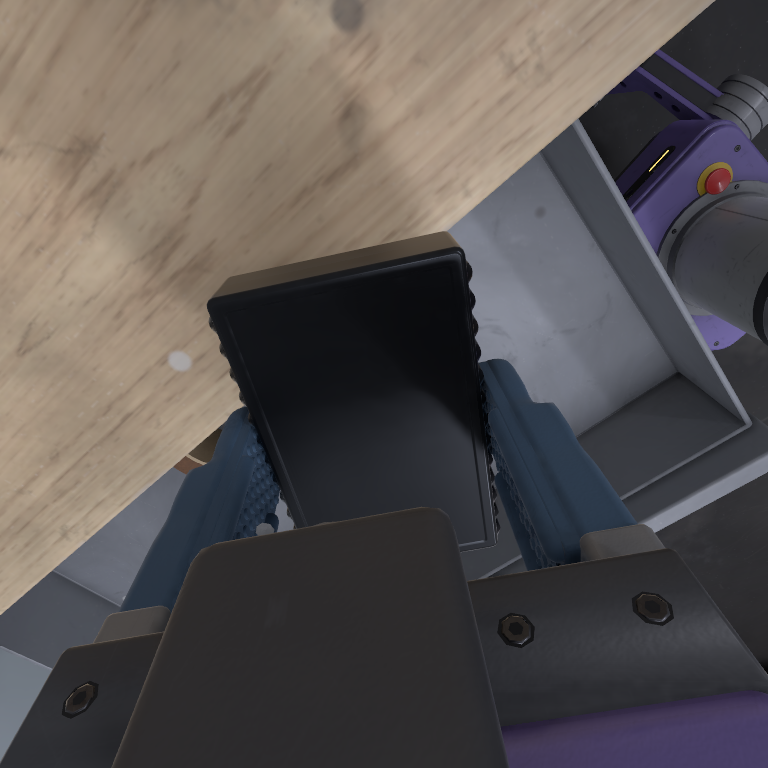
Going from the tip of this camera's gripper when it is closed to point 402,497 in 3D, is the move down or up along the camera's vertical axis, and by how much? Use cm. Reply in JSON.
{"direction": "down", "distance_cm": 2.5}

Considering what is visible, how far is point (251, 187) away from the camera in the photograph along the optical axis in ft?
0.629

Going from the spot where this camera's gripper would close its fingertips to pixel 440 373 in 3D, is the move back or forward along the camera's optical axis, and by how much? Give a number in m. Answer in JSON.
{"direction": "back", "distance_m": 0.026}

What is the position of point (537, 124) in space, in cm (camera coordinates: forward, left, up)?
(18.5, -6.0, 10.2)

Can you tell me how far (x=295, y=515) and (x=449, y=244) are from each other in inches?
3.85

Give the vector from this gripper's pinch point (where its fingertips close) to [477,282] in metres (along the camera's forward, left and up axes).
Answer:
(0.214, -0.077, 0.092)

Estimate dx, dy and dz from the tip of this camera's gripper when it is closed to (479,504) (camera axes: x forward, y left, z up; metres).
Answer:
(-0.001, -0.035, -0.028)

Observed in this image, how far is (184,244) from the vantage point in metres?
0.202

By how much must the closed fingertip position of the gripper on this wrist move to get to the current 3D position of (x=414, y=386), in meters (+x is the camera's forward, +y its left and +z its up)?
(-0.024, -0.012, 0.011)

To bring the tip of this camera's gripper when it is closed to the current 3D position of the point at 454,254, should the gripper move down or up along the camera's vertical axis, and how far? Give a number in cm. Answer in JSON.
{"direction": "up", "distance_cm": 4.3}

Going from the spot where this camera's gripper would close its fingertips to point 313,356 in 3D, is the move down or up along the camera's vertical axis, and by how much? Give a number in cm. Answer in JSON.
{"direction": "up", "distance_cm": 1.9}

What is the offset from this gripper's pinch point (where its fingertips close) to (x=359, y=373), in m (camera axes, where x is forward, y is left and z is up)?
(-0.027, 0.004, 0.015)

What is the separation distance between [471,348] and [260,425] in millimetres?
64

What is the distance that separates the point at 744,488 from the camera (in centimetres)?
147.4

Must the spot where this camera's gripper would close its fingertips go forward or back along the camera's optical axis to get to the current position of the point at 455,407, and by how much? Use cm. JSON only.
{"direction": "back", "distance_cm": 2.0}

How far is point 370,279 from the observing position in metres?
0.118

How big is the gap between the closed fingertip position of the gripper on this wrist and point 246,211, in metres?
0.107

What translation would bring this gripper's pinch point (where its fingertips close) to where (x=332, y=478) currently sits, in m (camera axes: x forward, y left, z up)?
(-0.009, 0.013, -0.018)

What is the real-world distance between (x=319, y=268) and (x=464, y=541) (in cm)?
10.5

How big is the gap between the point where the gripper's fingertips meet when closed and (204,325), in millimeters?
109
